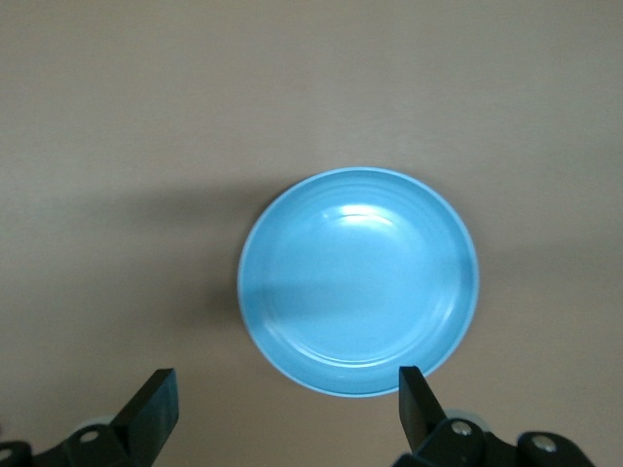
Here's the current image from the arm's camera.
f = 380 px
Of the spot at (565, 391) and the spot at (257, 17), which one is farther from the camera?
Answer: The spot at (565, 391)
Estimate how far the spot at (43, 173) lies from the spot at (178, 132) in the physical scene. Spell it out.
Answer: Twelve centimetres
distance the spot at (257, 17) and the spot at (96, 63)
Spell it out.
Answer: Fourteen centimetres
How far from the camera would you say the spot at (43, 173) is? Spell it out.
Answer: Thirty-two centimetres
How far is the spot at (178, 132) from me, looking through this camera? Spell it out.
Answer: Thirty-one centimetres
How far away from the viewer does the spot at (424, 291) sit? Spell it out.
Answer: Thirty-three centimetres
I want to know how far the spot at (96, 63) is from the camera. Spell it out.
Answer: Thirty-one centimetres
